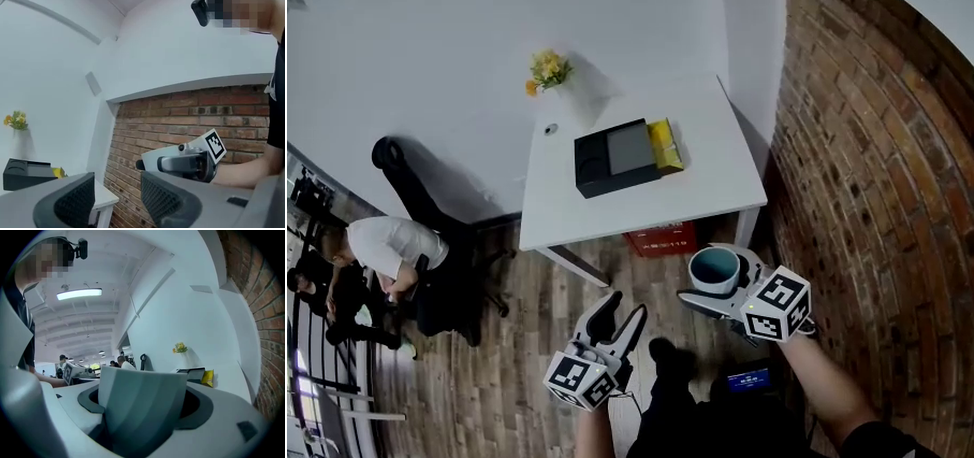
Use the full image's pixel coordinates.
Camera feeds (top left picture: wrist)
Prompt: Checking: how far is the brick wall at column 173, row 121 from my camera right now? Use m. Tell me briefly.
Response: The camera is 0.653 m from the brick wall at column 173, row 121.

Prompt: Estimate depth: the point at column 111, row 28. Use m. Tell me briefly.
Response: I'd say 1.126 m.

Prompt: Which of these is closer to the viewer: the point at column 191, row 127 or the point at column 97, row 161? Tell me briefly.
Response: That's the point at column 191, row 127.

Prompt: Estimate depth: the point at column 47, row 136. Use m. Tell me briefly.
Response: Roughly 0.585 m from the viewpoint.

